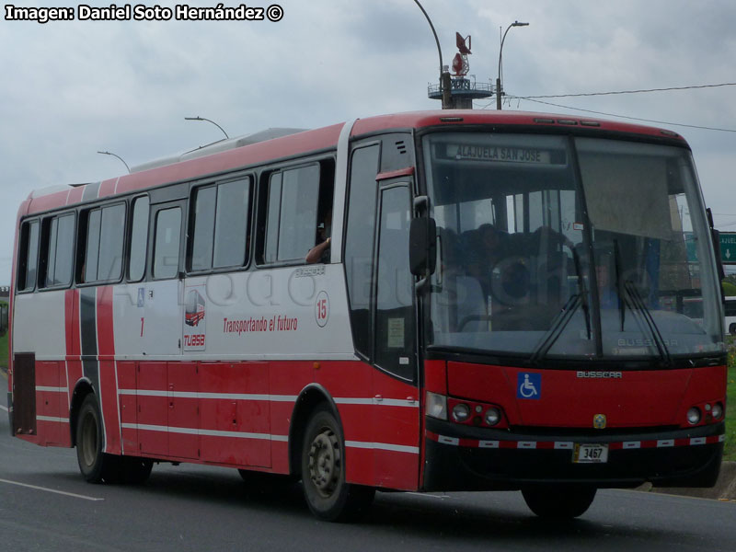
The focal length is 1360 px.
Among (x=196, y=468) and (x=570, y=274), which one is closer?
(x=570, y=274)

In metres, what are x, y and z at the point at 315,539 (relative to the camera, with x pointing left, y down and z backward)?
(0.40, 1.99, -10.26)

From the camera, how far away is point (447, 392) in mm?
9758

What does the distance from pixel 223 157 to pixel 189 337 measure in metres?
1.87

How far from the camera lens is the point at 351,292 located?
11.1 meters

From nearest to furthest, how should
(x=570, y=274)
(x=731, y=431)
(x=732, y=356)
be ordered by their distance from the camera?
1. (x=570, y=274)
2. (x=731, y=431)
3. (x=732, y=356)

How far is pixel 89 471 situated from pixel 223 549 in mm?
7030

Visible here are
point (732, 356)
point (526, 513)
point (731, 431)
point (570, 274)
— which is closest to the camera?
point (570, 274)

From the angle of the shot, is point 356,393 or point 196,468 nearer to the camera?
point 356,393

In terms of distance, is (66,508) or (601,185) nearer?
(601,185)

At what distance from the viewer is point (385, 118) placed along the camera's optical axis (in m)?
10.9

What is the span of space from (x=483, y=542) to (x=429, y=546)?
19.1 inches

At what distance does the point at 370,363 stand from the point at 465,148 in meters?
1.86

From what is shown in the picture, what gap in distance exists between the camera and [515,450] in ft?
32.1

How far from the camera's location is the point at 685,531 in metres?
11.1

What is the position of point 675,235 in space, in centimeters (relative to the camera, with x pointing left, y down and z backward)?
(-242, -32, -1068)

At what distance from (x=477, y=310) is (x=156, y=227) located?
6047 millimetres

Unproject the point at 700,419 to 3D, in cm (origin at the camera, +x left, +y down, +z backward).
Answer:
(-253, 109, -1034)

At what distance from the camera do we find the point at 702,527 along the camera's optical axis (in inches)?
448

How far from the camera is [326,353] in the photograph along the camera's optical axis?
37.4 feet

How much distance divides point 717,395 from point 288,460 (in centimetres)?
375

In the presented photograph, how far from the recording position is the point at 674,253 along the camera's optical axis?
10602mm

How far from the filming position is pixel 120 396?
1561cm
